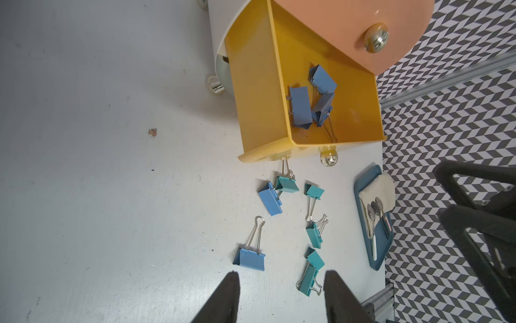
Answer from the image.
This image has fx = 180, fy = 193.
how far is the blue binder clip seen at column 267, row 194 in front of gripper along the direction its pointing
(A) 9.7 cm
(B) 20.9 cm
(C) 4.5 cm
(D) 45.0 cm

B

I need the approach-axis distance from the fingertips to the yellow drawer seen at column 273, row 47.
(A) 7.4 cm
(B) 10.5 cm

B

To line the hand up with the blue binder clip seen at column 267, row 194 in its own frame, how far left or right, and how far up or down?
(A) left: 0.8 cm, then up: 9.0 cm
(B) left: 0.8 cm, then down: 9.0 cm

B

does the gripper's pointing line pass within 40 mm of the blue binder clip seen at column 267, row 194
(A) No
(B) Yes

A

